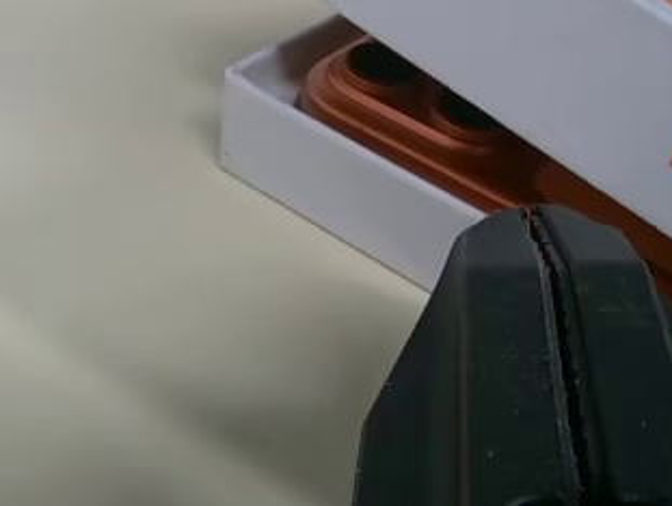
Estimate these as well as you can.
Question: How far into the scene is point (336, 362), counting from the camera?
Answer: 131 mm

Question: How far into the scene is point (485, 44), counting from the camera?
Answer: 119 mm

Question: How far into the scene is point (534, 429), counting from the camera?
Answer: 61 mm

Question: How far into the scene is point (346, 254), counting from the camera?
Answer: 148 mm

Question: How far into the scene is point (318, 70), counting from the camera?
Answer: 151 mm

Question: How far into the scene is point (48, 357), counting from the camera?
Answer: 126 mm

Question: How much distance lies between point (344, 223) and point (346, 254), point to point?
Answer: 5 mm

